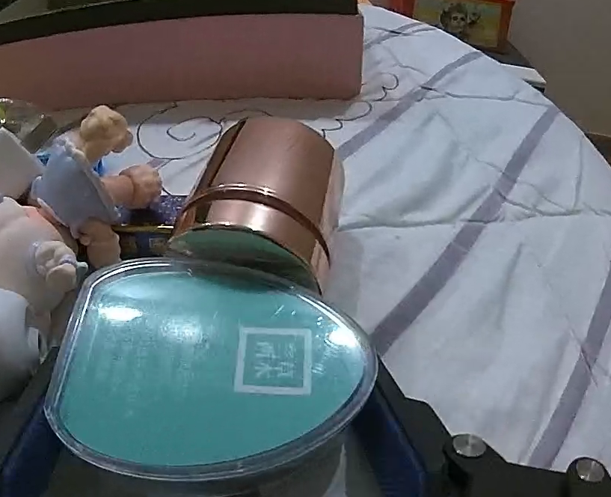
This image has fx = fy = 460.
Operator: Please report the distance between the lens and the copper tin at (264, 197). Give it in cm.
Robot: 11.7 centimeters
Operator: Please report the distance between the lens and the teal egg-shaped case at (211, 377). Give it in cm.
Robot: 9.0 centimeters
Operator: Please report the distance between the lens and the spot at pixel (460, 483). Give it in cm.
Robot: 7.4 centimeters
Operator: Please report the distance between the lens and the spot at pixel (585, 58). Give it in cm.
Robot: 129.9 centimeters
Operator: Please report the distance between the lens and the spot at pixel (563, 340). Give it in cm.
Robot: 12.8 centimeters
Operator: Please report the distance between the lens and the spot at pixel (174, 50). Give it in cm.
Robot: 20.9 centimeters
